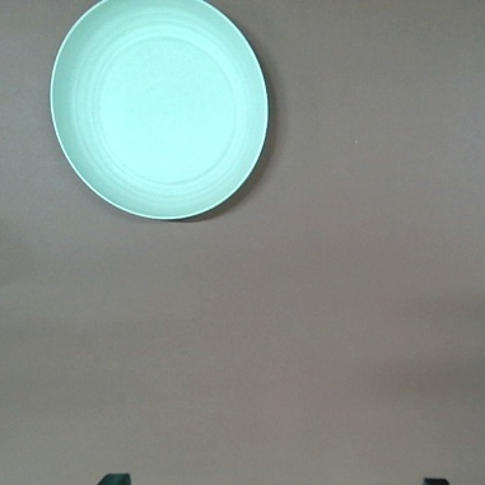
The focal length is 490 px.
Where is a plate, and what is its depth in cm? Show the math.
Location: (159, 98)
Edge pixels: (51, 109), (267, 109)
Apparent size = 267 - 51 = 216 px
Real size: about 22.7 cm
Depth = focal length * real size / apparent size = 490 * 22.7 / 216 = 51.5 cm
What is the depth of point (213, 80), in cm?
52.3
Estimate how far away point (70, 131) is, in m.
0.522
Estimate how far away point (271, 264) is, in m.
0.571
